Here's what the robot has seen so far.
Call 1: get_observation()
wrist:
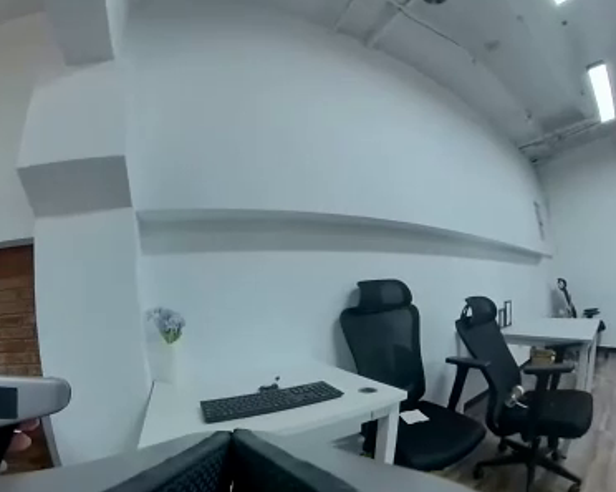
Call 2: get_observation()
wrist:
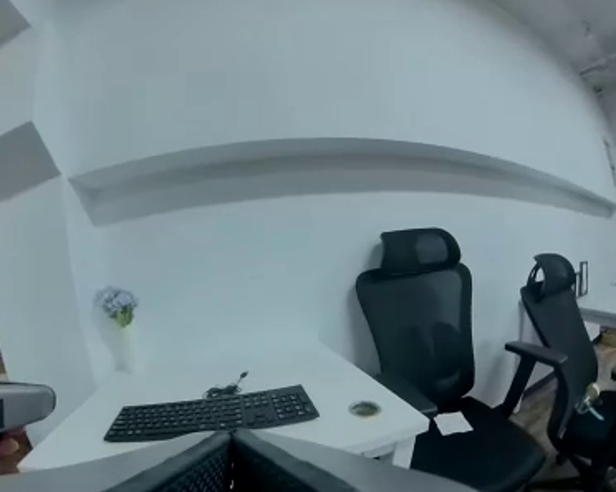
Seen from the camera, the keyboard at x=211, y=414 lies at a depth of 405 mm.
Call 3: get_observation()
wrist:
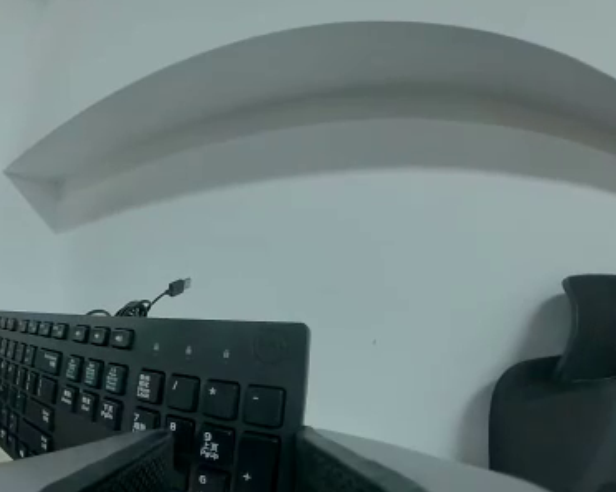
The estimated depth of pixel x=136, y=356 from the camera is 92 mm.
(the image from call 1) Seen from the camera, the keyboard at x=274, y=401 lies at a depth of 633 mm.
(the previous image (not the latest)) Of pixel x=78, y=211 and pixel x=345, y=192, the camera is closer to pixel x=78, y=211.
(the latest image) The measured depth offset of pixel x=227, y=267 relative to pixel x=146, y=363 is 343 mm.
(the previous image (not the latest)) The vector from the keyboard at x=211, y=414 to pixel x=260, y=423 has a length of 111 mm.
